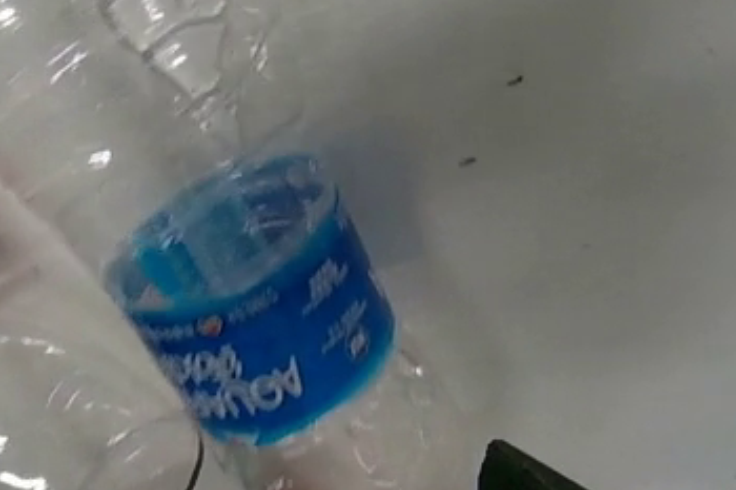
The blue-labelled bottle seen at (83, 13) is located 11.4 centimeters from the end effector's fingertips.
